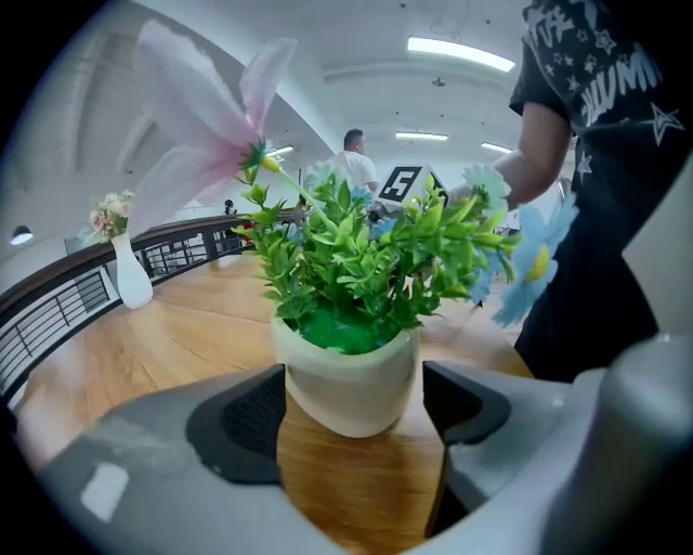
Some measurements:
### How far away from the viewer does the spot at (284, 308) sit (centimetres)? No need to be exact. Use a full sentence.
The picture puts the spot at (284, 308) at a depth of 9 cm.

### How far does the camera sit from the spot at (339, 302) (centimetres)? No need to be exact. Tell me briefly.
The scene depth at the spot at (339, 302) is 9 cm.

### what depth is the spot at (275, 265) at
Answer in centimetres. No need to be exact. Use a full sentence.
The spot at (275, 265) lies at roughly 9 cm from the camera.

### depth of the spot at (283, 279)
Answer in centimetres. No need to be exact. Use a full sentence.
The distance from the camera to the spot at (283, 279) is 9 cm.

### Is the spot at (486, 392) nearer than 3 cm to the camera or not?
no

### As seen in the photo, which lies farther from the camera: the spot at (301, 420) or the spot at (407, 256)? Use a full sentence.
From the camera's viewpoint, the farther of the spot at (301, 420) and the spot at (407, 256) is the spot at (301, 420).

